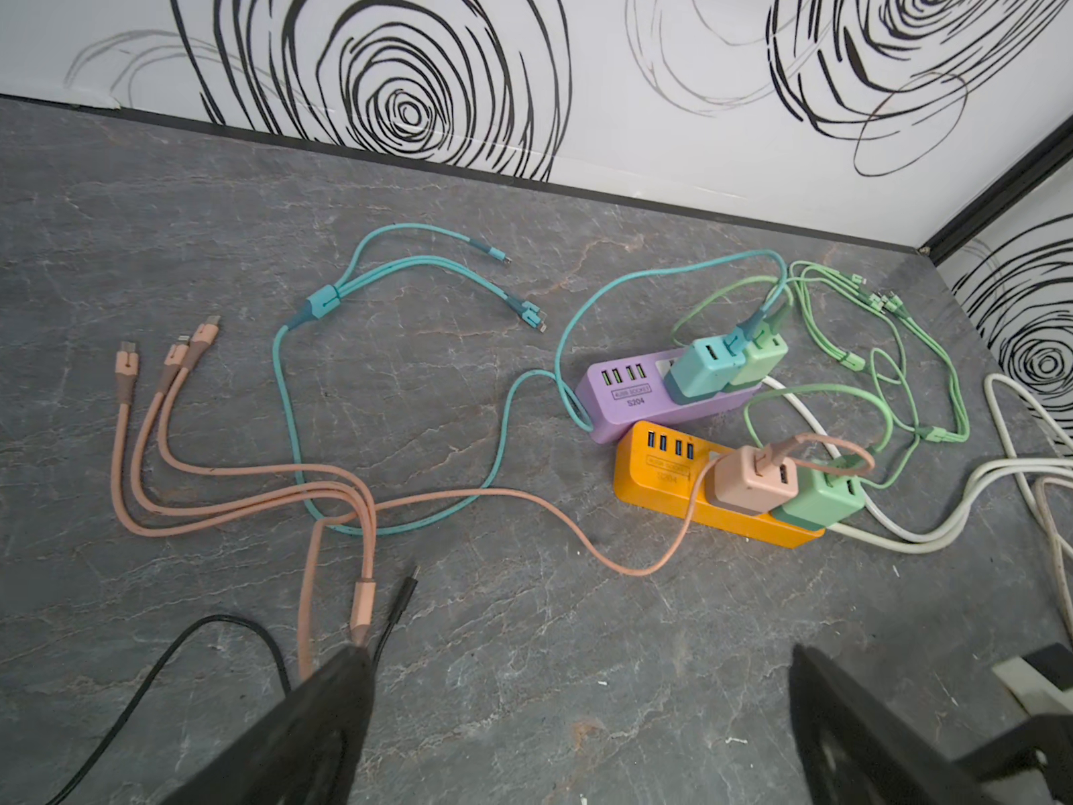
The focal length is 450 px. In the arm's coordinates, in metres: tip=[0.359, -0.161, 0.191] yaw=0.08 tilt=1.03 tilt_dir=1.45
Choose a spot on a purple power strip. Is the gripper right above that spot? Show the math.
Purple power strip: at (631, 391)
Going straight down, the gripper lands at: (468, 685)
Gap right in the image ≈ 0.095 m
Gap up in the image ≈ 0.177 m
Image right, in the arm's axes = (cos(yaw), sin(yaw)) = (cos(0.08), sin(0.08)) = (0.997, 0.080)
Image up, in the arm's axes = (-sin(yaw), cos(yaw)) = (-0.080, 0.997)
Move = gap right × image right + gap up × image up = 0.095 × (0.997, 0.080) + 0.177 × (-0.080, 0.997) = (0.081, 0.184) m
Goal = tip + move = (0.359, -0.161) + (0.081, 0.184) = (0.440, 0.023) m
Length of the move = √(0.081² + 0.184²) = 0.201 m
Lined up (within 0.02 m)? 0.201 ≥ 0.02, so no
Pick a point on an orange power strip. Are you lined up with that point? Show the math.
Orange power strip: at (667, 480)
Going straight down, the gripper lands at: (468, 685)
Gap right in the image ≈ 0.118 m
Gap up in the image ≈ 0.114 m
Image right, in the arm's axes = (cos(yaw), sin(yaw)) = (cos(0.08), sin(0.08)) = (0.997, 0.080)
Image up, in the arm's axes = (-sin(yaw), cos(yaw)) = (-0.080, 0.997)
Move = gap right × image right + gap up × image up = 0.118 × (0.997, 0.080) + 0.114 × (-0.080, 0.997) = (0.109, 0.123) m
Goal = tip + move = (0.359, -0.161) + (0.109, 0.123) = (0.468, -0.038) m
Length of the move = √(0.109² + 0.123²) = 0.164 m
Lined up (within 0.02 m)? 0.164 ≥ 0.02, so no
